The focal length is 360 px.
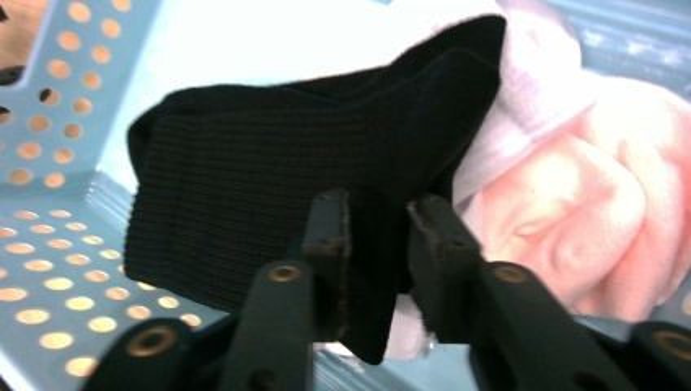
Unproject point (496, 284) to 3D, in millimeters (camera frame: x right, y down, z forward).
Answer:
(28, 16, 65)

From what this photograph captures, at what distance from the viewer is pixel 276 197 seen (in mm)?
117

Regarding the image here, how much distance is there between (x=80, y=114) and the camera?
193 millimetres

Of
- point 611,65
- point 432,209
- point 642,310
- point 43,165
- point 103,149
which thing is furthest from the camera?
point 103,149

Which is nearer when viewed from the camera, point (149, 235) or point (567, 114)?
point (567, 114)

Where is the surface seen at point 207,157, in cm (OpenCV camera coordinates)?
(-5.1, -1.4, 13.2)

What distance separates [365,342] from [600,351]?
58 millimetres

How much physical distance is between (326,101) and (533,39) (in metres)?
0.075

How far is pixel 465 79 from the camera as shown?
0.089 metres

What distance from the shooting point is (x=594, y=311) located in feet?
0.382

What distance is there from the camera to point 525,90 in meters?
0.111

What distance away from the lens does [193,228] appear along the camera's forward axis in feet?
0.448

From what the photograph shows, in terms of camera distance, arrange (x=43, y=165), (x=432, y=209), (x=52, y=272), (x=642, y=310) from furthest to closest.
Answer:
(x=43, y=165), (x=52, y=272), (x=642, y=310), (x=432, y=209)

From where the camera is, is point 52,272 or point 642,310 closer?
point 642,310

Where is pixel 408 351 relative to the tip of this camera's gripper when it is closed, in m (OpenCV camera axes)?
(0.015, 0.052, 0.021)

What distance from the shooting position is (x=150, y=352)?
0.175 ft

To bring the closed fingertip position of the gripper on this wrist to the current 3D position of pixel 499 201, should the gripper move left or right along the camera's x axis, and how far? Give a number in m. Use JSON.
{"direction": "right", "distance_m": 0.047}

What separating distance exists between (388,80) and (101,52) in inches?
6.74

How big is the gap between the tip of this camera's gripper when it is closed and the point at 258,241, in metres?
0.041

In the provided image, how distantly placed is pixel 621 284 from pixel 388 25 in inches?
4.62

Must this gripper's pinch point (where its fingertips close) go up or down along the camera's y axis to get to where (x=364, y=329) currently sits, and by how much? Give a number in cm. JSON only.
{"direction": "down", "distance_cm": 3.0}

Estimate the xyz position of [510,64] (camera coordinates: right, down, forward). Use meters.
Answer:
(0.053, -0.042, 0.112)

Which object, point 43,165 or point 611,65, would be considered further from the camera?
point 43,165

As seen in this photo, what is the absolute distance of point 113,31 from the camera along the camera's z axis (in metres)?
0.188

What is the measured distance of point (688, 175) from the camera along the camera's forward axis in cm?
10.9

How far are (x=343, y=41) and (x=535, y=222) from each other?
11.3cm

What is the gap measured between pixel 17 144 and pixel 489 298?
22.4 cm
